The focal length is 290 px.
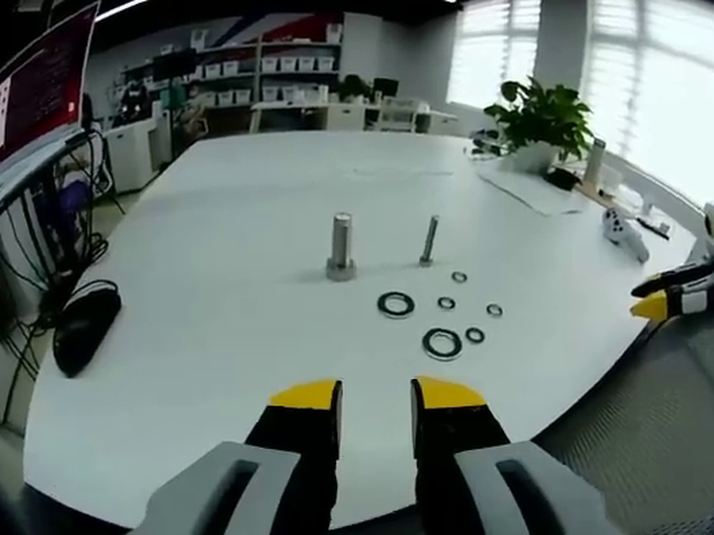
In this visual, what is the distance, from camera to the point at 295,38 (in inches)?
149.78

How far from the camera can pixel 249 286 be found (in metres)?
0.282

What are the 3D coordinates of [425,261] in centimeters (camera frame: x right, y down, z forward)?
(8.2, -0.7, 33.2)

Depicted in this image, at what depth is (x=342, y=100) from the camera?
3.130 m

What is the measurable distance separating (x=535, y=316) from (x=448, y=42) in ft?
15.895

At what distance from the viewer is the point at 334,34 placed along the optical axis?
3899 millimetres

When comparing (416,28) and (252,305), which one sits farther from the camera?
(416,28)

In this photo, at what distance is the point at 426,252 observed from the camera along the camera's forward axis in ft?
1.063

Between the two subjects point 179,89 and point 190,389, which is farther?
point 179,89

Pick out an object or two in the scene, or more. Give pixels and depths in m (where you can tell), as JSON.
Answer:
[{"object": "thinner threaded stud", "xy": [429, 239], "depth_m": 0.315}, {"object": "thick bolt", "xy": [342, 248], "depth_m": 0.284}, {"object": "black mouse", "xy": [84, 327]}, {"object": "large washer", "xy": [395, 304], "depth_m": 0.275}, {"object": "white table", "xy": [221, 264], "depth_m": 0.309}, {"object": "screen", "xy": [43, 82]}]

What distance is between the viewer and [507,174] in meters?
0.744

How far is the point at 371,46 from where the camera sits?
411.7 centimetres

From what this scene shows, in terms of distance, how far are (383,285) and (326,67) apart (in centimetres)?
530.7

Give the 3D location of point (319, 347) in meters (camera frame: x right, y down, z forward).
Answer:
(-0.031, 0.066, 0.228)

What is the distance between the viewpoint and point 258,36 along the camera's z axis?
3646 millimetres

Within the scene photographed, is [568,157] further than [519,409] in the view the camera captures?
Yes

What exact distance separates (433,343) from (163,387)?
0.762 feet

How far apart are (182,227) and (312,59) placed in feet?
17.040
